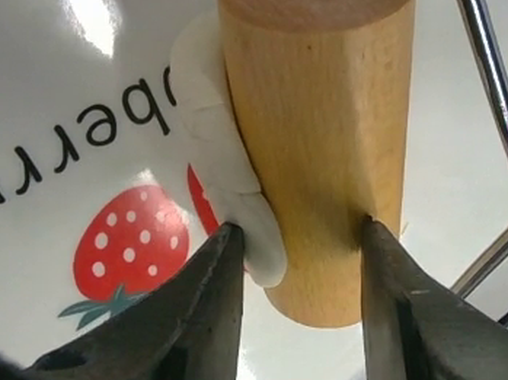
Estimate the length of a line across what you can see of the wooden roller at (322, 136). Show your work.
Actual span ≈ 3.5 cm
Endpoints: (243, 136), (405, 136)
Span in the image = 405 − 243 = 162 px
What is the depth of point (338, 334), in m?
0.23
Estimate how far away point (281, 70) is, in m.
0.12
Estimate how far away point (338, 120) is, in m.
0.13
